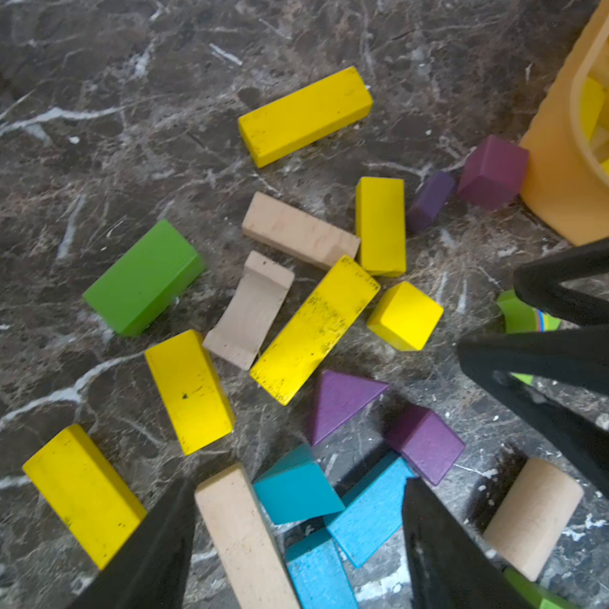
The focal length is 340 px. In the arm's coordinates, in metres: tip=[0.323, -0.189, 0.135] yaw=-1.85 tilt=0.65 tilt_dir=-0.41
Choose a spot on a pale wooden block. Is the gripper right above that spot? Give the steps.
Pale wooden block: at (236, 339)
Going straight down, the gripper lands at: (278, 424)
Error right in the picture ≈ -0.027 m
Error up in the picture ≈ 0.050 m
Picture right, in the arm's axes = (cos(yaw), sin(yaw)) = (cos(-1.85), sin(-1.85)) = (-0.276, -0.961)
Picture up, in the arm's axes = (-sin(yaw), cos(yaw)) = (0.961, -0.276)
Move = error right × picture right + error up × picture up = -0.027 × (-0.276, -0.961) + 0.050 × (0.961, -0.276) = (0.056, 0.012) m
Goal = tip + move = (0.323, -0.189) + (0.056, 0.012) = (0.379, -0.177) m
Distance to move = √(0.056² + 0.012²) = 0.057 m
Lined up (within 0.02 m)? 0.057 ≥ 0.02, so no
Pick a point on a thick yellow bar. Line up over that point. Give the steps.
Thick yellow bar: at (334, 102)
Going straight down, the gripper lands at: (278, 424)
Error right in the picture ≈ 0.036 m
Error up in the picture ≈ 0.201 m
Picture right, in the arm's axes = (cos(yaw), sin(yaw)) = (cos(-1.85), sin(-1.85)) = (-0.276, -0.961)
Picture up, in the arm's axes = (-sin(yaw), cos(yaw)) = (0.961, -0.276)
Move = error right × picture right + error up × picture up = 0.036 × (-0.276, -0.961) + 0.201 × (0.961, -0.276) = (0.183, -0.090) m
Goal = tip + move = (0.323, -0.189) + (0.183, -0.090) = (0.506, -0.279) m
Distance to move = √(0.183² + (-0.090)²) = 0.204 m
Lined up already (within 0.02 m)? 0.204 ≥ 0.02, so no
